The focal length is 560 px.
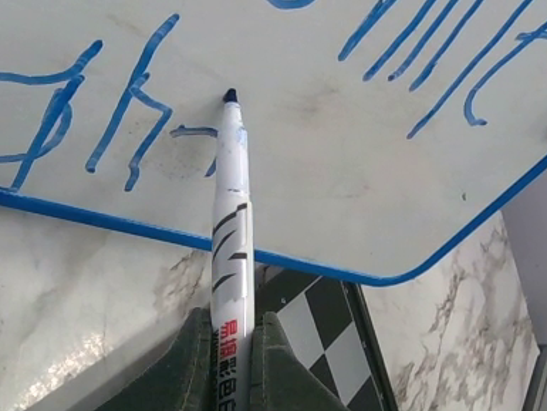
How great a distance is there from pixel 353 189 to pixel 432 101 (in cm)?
3.9

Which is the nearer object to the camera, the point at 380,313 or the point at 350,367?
the point at 350,367

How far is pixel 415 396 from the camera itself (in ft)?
1.341

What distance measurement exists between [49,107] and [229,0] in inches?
1.96

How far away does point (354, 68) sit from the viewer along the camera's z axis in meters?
0.154

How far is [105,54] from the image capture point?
12.9 cm

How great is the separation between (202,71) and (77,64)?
0.097 feet

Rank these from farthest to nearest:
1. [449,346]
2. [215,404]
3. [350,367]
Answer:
[449,346]
[350,367]
[215,404]

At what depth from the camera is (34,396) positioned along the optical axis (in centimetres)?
18.6

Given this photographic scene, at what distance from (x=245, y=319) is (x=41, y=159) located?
7.1cm

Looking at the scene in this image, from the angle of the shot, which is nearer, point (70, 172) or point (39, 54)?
point (39, 54)

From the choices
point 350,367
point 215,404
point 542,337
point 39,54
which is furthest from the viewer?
point 542,337

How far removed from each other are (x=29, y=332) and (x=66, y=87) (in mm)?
98

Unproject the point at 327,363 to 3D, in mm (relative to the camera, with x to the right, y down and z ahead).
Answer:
(29, 84, 290)

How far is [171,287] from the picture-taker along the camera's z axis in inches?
9.56

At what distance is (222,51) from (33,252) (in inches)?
4.26

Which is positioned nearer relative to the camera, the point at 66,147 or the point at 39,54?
the point at 39,54

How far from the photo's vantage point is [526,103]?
0.185 m

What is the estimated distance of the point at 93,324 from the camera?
0.685 ft

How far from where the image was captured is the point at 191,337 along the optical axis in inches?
4.41

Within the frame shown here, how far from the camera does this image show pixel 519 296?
657 millimetres

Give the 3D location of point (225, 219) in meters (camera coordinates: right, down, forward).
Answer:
(-0.012, 0.004, 0.135)

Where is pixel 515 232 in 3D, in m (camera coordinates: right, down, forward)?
(0.293, 0.033, 0.680)
